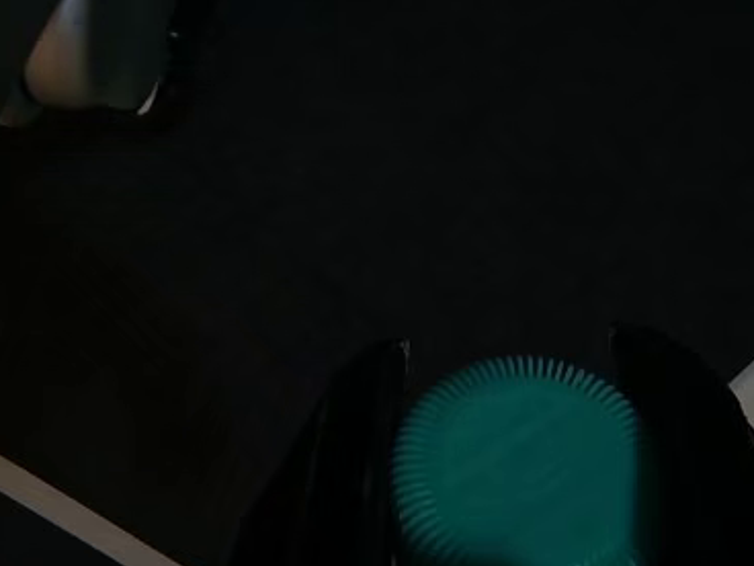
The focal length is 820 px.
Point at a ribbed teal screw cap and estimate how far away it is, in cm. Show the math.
Pixel: (525, 482)
Endpoints: (396, 515), (650, 515)
Apparent size = 650 - 396 = 254 px
Real size ≈ 2.5 cm
Depth = focal length · real size / apparent size = 820 · 2.5 / 254 = 8.1 cm
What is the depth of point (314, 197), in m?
0.565
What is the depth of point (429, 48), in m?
0.540
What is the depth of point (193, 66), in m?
0.527
